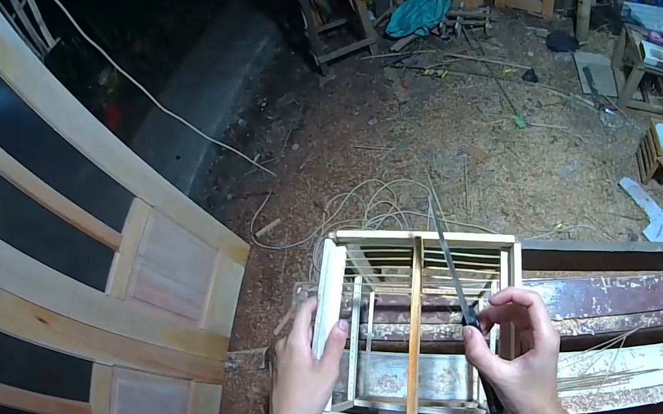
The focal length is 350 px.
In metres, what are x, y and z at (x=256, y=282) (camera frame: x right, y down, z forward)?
(-0.344, 0.327, 1.539)

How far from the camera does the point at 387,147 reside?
165.1 centimetres

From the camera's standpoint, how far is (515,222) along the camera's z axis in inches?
50.25

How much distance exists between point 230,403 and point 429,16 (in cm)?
228.8

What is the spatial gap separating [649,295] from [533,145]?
3.410 ft

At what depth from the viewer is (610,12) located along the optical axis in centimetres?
139.5

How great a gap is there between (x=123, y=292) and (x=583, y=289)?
1282mm

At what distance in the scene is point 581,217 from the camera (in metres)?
1.18

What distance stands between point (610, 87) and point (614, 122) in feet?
0.82

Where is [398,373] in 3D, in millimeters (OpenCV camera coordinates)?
(122, 331, 635)

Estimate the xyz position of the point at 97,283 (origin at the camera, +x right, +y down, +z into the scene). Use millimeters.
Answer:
(-742, 206, 898)

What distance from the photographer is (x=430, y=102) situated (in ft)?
5.62

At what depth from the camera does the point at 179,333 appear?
122.2 centimetres

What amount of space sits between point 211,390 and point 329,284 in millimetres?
1242

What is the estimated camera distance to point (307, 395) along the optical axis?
0.31m

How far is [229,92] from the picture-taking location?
237.1cm

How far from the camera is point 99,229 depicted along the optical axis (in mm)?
926
